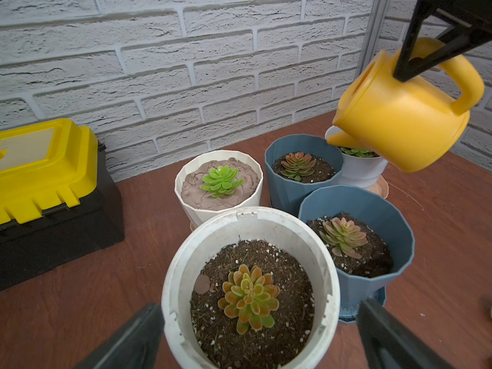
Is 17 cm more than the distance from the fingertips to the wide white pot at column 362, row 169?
No.
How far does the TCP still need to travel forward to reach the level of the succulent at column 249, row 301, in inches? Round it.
3 in more.
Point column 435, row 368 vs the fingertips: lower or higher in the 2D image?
In the 2D image, point column 435, row 368 appears lower than the fingertips.
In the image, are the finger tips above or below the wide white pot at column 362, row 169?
The finger tips appear below the wide white pot at column 362, row 169 in the image.
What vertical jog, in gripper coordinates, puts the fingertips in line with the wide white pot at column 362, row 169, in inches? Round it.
Move the gripper 2 in down.
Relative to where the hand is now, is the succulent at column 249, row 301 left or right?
Left, that's it.
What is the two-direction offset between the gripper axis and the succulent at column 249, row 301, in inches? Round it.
It's 1 in left and 4 in down in the gripper's frame.
